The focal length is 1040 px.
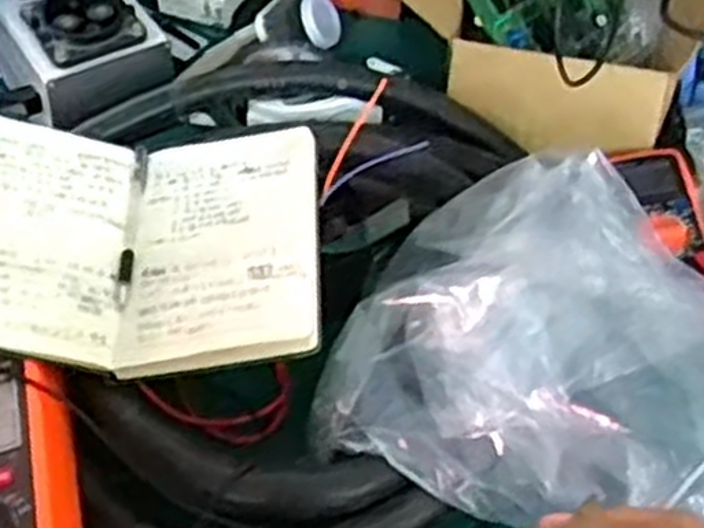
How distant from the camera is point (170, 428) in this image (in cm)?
72.9

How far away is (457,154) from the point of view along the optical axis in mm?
930

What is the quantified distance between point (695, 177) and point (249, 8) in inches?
19.68

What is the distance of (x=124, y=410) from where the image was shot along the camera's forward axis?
0.71 m

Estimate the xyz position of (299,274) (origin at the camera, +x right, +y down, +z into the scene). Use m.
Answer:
(-0.037, 0.006, 0.737)

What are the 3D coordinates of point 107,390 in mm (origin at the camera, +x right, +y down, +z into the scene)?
(-166, 84, 714)

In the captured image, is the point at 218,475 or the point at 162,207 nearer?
the point at 218,475

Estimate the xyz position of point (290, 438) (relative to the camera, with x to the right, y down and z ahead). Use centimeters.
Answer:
(-4.9, 13.3, 82.8)

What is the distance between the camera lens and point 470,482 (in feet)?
2.28

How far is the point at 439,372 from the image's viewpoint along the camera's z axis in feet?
2.35

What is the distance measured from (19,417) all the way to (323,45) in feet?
1.78

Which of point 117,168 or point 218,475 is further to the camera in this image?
point 117,168

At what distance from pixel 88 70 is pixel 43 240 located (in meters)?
0.20

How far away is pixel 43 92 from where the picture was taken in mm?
892

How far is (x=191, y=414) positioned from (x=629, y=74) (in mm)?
485

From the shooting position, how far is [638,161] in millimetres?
955

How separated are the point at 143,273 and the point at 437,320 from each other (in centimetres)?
22.4

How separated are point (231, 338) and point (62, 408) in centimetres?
12.1

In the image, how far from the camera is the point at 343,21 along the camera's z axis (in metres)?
1.13

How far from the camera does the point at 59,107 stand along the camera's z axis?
34.95 inches
